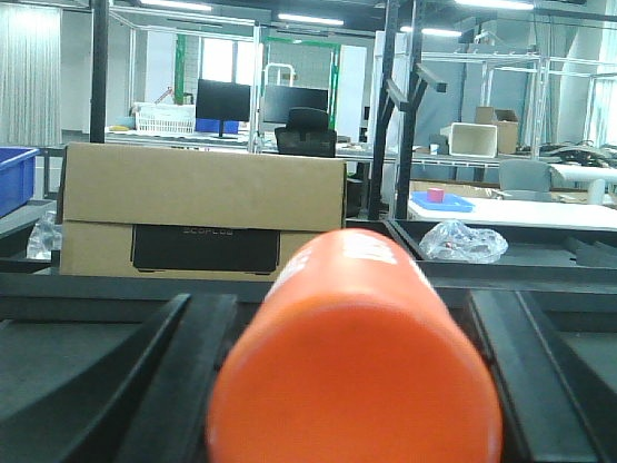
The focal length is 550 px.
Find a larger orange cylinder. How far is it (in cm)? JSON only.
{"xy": [356, 375], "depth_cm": 8.2}
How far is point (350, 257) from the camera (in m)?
0.108
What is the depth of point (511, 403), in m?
0.080
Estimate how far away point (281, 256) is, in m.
0.944
